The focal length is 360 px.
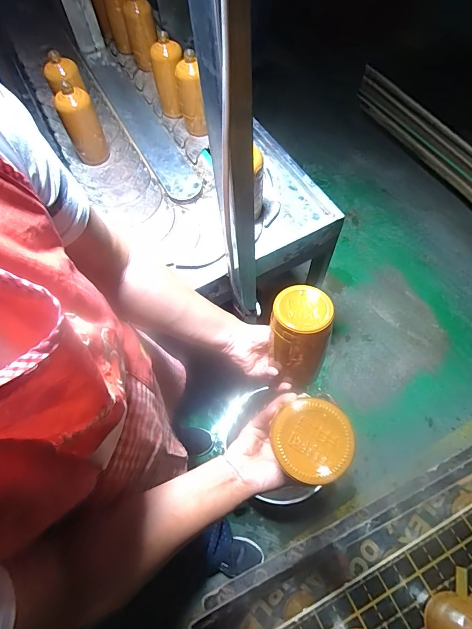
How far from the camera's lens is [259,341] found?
0.552 metres

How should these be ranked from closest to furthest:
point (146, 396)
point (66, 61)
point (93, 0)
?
point (146, 396) < point (66, 61) < point (93, 0)

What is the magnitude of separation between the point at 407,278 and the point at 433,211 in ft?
1.315

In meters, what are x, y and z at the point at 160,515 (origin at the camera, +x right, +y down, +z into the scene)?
(-0.080, 0.213, 0.376)

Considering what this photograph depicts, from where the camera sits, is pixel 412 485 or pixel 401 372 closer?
pixel 412 485

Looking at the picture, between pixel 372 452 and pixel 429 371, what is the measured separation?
38.4cm

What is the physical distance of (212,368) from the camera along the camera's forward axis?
133.4 centimetres

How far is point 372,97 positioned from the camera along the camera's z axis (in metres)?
1.719

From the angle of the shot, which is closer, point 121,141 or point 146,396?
point 146,396

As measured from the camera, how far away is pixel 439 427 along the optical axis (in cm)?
125.9

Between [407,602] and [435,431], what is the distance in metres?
0.889

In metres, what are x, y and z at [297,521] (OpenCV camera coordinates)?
(0.199, 0.671, 1.151)

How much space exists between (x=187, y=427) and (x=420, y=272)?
115.4cm

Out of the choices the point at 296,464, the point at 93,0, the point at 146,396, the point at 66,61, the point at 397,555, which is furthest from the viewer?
the point at 93,0

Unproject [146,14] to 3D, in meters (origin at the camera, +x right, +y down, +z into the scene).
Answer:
(-0.243, -0.816, 0.968)

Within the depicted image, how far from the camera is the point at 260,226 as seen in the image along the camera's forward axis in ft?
2.677

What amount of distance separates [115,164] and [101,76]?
37.9 cm

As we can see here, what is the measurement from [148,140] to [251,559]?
3.986ft

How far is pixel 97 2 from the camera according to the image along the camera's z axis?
1062 millimetres

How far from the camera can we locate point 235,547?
1.077 m

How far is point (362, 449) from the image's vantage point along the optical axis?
1.229 m

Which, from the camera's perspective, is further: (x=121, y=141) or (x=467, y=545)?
(x=121, y=141)

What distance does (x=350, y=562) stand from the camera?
0.683 meters
